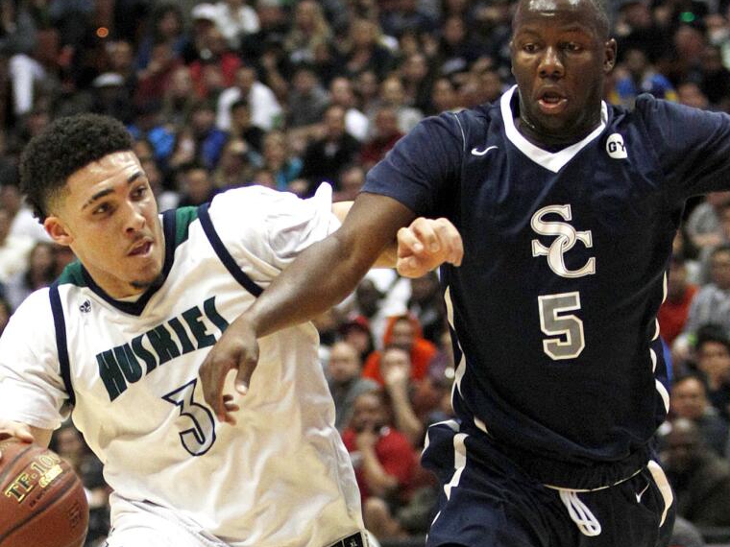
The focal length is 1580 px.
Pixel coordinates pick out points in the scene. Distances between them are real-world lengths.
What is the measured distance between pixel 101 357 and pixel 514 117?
1365 millimetres

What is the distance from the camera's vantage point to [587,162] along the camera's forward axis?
415 centimetres

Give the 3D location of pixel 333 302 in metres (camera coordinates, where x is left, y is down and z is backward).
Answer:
(0.08, 0.07, -3.98)

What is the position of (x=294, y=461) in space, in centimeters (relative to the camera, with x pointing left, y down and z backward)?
(20, 54, -454)

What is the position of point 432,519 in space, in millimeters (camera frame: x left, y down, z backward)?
(-179, 653, -4185)

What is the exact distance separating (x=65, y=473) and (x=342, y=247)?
1.09 meters

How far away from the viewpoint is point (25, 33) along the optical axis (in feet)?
56.6

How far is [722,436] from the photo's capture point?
30.5 ft

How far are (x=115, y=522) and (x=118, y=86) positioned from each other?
1176 cm

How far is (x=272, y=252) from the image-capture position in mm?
4528

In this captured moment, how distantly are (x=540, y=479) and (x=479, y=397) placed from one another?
0.27 m

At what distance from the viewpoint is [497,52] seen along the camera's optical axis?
14.3m

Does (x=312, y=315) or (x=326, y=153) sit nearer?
(x=312, y=315)

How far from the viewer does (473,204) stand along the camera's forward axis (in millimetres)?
4151

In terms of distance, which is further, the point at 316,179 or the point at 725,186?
the point at 316,179

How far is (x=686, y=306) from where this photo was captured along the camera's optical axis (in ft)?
35.2

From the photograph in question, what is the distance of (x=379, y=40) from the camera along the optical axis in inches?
596

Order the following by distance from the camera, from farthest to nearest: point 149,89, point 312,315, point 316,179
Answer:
point 149,89, point 316,179, point 312,315

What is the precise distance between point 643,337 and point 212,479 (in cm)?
128

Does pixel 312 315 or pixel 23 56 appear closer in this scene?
pixel 312 315

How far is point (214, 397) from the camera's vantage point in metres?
3.71

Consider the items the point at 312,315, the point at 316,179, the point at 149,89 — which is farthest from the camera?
the point at 149,89

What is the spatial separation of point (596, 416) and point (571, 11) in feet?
3.45
